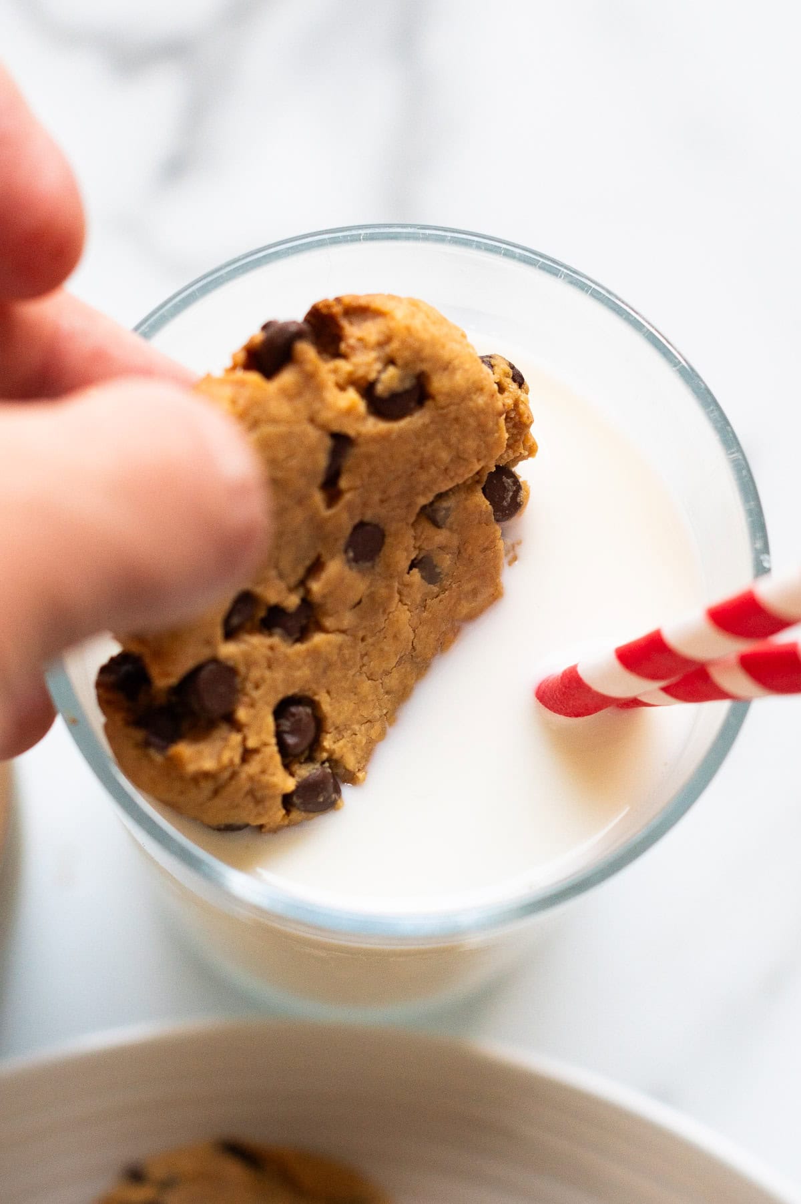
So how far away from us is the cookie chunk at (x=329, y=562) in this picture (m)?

0.193 m or so.

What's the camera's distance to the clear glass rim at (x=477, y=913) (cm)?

Maybe 19.8 cm.

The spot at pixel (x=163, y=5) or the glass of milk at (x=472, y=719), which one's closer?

The glass of milk at (x=472, y=719) is nearer.

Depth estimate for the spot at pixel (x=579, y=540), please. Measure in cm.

That's 22.2 cm.

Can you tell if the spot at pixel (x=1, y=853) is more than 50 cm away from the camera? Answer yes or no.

no

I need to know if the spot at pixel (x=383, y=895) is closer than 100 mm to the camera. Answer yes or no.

no

